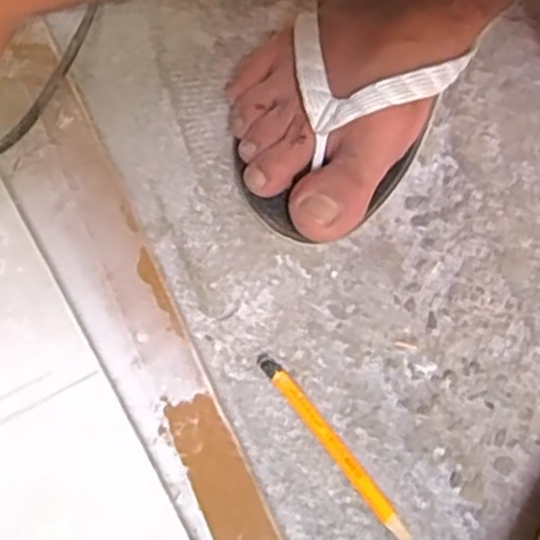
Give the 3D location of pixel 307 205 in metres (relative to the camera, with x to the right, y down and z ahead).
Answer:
(0.018, -0.032, 0.380)

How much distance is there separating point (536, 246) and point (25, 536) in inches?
11.02

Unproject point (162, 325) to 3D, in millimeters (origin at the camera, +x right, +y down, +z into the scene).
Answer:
(-51, 26, 364)

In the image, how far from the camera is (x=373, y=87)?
1.263ft

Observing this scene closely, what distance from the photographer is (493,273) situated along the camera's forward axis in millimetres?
391

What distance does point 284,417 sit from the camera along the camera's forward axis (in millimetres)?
360

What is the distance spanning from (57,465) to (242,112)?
0.208 meters

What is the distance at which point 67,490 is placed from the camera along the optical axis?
0.317m

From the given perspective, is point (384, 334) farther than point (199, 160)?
No

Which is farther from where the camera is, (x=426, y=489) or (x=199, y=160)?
(x=199, y=160)

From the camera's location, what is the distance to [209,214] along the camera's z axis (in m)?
0.414

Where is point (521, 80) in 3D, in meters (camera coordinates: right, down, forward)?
(0.146, -0.110, 0.454)

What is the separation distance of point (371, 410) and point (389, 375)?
0.020 metres

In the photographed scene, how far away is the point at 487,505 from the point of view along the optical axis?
33.9 centimetres

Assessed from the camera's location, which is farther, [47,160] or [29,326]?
[47,160]

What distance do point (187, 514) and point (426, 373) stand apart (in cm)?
13.2

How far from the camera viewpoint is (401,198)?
423mm

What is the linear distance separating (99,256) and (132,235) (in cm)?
2.0

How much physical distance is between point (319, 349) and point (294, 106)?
12.9 centimetres

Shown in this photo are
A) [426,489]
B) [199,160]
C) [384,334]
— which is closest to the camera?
[426,489]

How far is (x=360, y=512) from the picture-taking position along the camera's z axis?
339mm

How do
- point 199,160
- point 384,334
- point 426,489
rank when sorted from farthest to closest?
1. point 199,160
2. point 384,334
3. point 426,489

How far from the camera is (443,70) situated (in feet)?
1.315
